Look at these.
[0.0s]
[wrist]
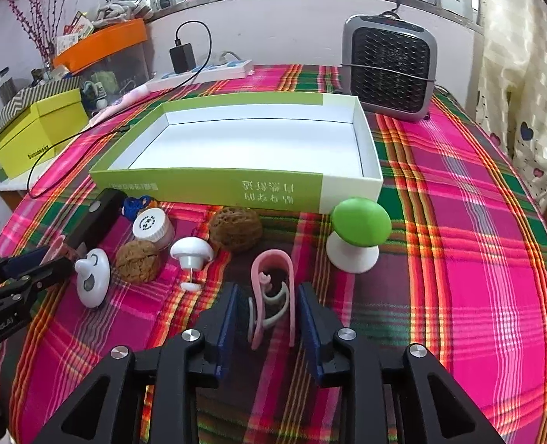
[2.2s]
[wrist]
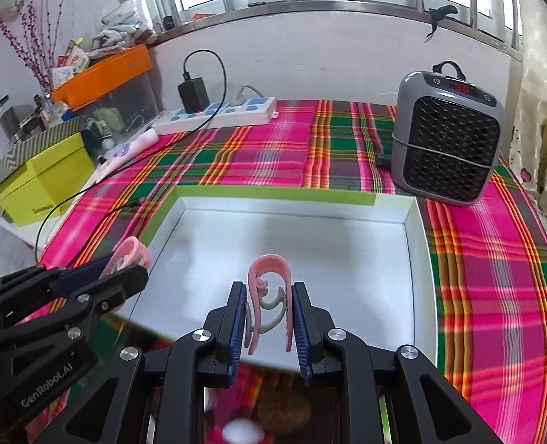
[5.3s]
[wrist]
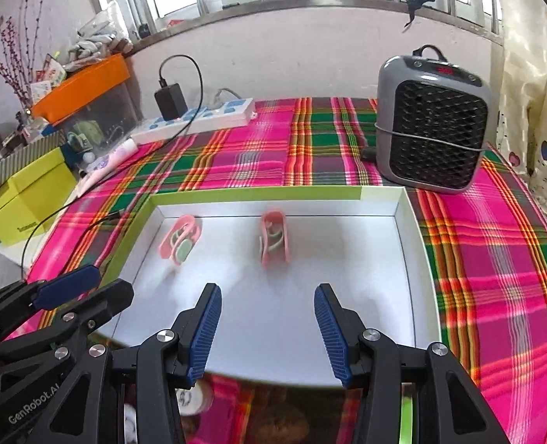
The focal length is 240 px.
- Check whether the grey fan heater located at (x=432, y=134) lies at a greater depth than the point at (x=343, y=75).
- no
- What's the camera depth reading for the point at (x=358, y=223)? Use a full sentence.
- The point at (x=358, y=223) has a depth from the camera of 200 mm.
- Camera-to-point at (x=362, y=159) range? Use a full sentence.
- In this image, the depth of the point at (x=362, y=159) is roughly 264 mm.
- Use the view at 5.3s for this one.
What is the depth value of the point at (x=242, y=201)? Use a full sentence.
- The camera sees the point at (x=242, y=201) at a depth of 211 mm.
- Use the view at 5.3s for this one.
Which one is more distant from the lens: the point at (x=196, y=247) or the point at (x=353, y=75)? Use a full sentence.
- Depth comparison of the point at (x=196, y=247) and the point at (x=353, y=75): the farther is the point at (x=353, y=75).
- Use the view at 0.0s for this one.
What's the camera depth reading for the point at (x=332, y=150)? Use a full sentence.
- Measured from the camera, the point at (x=332, y=150) is 211 mm away.
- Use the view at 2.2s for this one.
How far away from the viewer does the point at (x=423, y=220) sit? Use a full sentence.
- The distance between the lens and the point at (x=423, y=220) is 210 mm.
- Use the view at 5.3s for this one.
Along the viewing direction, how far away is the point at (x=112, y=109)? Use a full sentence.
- From where the picture was taken, the point at (x=112, y=109) is about 438 mm away.
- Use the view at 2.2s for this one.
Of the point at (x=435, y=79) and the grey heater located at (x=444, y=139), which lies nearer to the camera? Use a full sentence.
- Weighing the point at (x=435, y=79) against the grey heater located at (x=444, y=139) for camera distance, the nearer is the point at (x=435, y=79).
